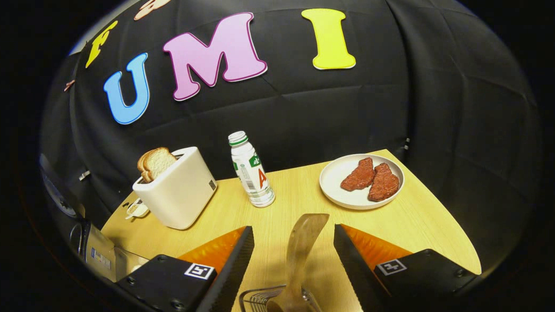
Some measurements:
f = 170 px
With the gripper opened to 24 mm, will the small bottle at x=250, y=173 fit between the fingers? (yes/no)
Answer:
No
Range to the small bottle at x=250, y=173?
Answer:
345 mm
